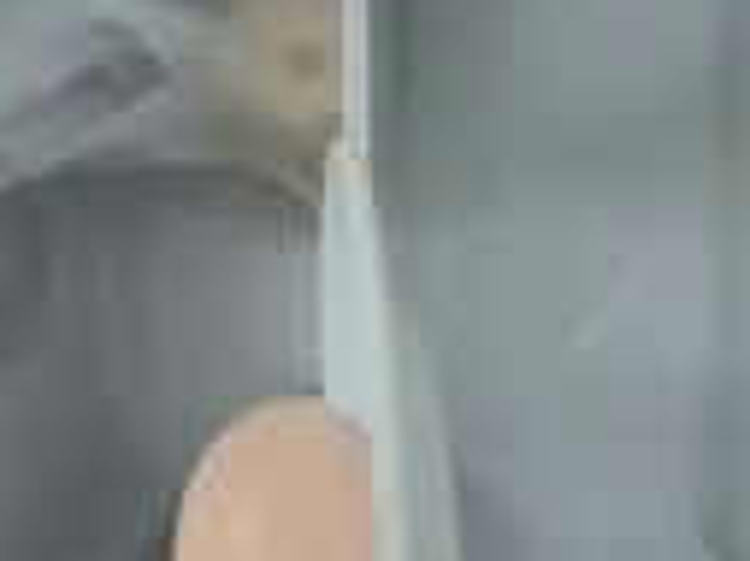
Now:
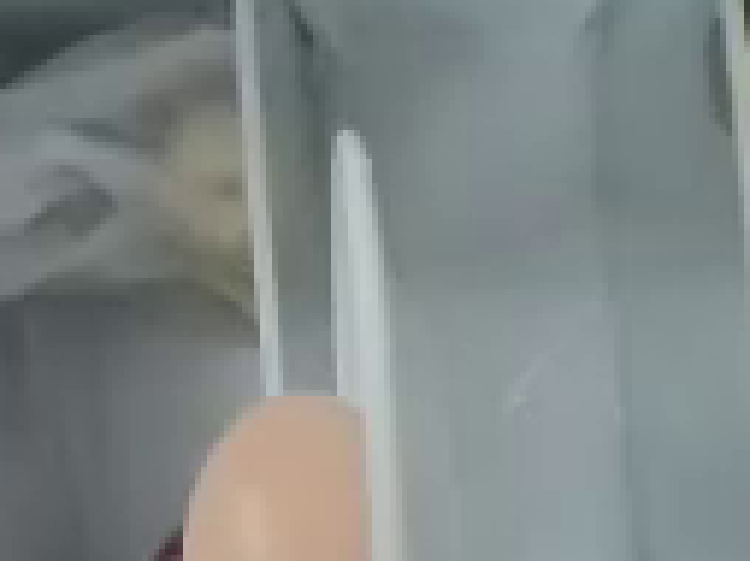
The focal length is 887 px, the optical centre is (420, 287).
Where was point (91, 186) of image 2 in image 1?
[137, 47]
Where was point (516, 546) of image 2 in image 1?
[585, 488]
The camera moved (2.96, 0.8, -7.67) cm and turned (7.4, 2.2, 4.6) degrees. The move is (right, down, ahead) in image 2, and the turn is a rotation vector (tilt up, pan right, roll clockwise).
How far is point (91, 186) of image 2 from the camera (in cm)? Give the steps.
Same point in image 1: (137, 47)
Lens distortion: too large to triangulate
Estimated depth ~ 44.9 cm
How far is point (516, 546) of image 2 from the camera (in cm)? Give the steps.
Same point in image 1: (585, 488)
Lens distortion: small
Without the rotation = (585, 488) rotated by (-7.4, -2.2, -4.6) degrees = (576, 598)
Parallax in x = 576 - 516 = 60 px
Pixels from centre = 576 - 420 = 156 px
Depth = (focal length * move right - pixels from centre * move ahead) / parallax = (887 * 2.96 - 156 * (-7.67)) / 60 = (2625.52 - (-1196.52)) / 60 = 3822.04 / 60 = 63.7 cm
